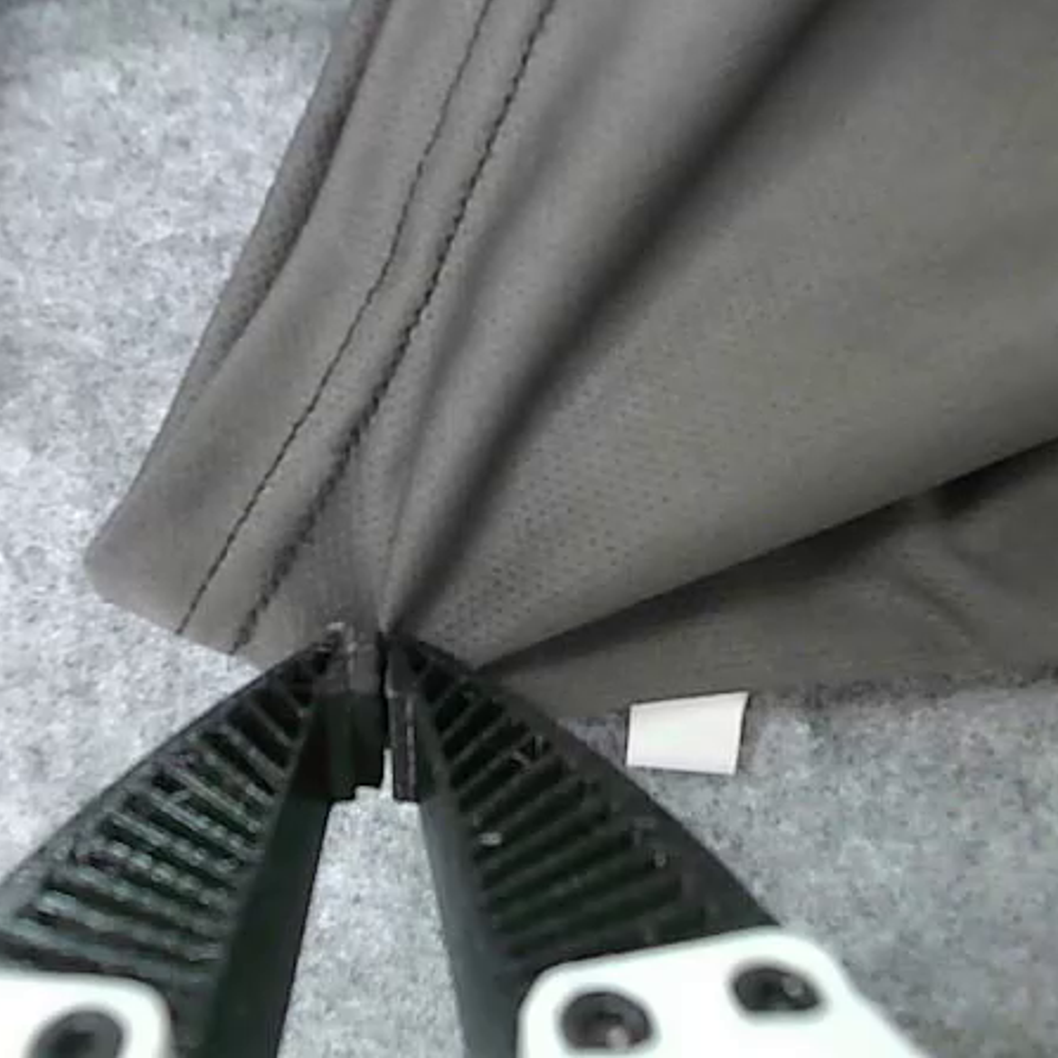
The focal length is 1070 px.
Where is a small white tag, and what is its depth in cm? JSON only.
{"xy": [689, 734], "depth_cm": 13.8}
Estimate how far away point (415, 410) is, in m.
0.134
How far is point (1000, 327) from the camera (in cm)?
12.3
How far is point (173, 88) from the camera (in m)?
0.143
